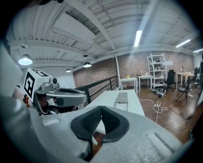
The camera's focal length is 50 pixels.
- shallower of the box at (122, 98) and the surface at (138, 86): The box at (122, 98).
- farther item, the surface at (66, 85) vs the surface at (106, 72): The surface at (66, 85).
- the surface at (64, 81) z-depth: 3.91m.
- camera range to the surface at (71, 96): 0.10m.
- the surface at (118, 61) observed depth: 2.85m.
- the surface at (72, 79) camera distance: 4.63m.
